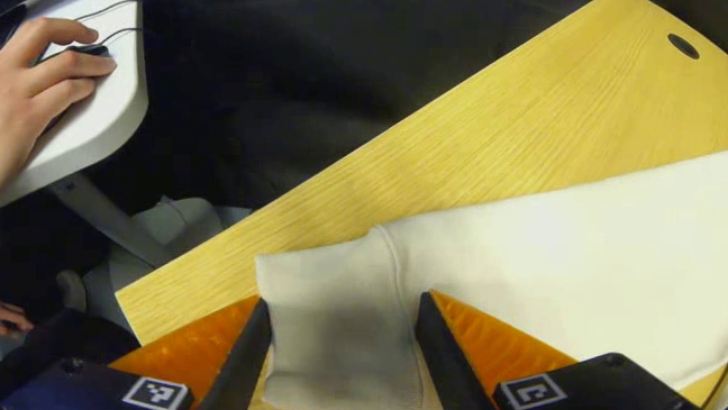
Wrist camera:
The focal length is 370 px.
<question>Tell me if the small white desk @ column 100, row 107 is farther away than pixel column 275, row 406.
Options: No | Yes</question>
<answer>Yes</answer>
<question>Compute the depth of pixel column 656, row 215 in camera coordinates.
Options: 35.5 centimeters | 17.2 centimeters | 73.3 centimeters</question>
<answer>17.2 centimeters</answer>
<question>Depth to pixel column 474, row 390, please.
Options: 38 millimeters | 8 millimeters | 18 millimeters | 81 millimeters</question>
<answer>81 millimeters</answer>
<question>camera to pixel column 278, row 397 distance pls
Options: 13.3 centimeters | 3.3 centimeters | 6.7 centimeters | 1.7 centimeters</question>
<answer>13.3 centimeters</answer>
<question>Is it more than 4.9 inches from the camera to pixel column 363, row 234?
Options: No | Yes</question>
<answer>Yes</answer>
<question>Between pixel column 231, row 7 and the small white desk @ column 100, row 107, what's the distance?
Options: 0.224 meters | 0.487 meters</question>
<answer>0.487 meters</answer>
